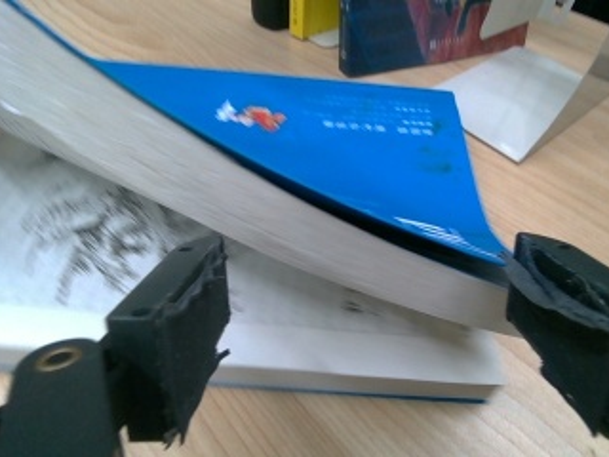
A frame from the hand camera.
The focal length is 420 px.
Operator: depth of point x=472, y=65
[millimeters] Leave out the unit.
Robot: 313
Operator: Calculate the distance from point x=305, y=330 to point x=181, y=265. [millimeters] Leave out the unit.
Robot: 89
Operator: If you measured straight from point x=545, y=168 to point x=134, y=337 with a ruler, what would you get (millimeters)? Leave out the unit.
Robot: 249
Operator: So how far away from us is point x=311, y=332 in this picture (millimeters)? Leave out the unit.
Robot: 164
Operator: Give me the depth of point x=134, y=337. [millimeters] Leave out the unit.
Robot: 67
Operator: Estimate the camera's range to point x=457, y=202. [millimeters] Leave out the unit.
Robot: 173
